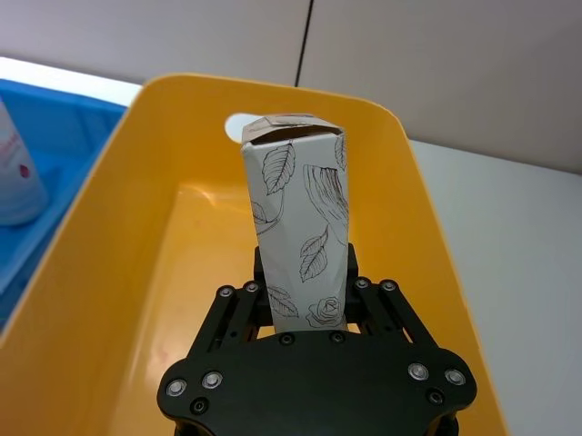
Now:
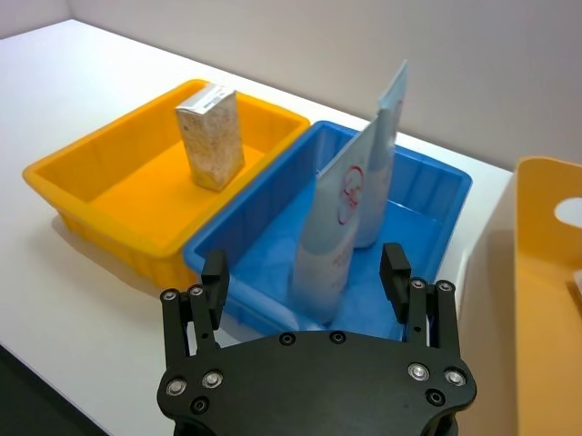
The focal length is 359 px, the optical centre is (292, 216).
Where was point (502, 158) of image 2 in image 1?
hidden
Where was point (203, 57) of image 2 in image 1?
out of view
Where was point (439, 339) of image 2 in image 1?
on the gripper
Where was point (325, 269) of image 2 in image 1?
out of view
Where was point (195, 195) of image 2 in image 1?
out of view
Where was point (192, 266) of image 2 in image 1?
out of view
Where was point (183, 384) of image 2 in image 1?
on the gripper
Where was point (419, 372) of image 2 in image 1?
on the gripper
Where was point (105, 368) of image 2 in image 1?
out of view
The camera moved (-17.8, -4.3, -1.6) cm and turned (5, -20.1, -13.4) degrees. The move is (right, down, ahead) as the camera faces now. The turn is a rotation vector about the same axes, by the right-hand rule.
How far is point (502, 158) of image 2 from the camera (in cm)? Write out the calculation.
Same point in image 1: hidden, so can't triangulate
Depth by eye ≈ 49.5 cm
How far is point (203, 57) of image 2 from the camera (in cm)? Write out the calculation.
Same point in image 1: out of view, so can't triangulate
Depth by eye ≈ 64.6 cm
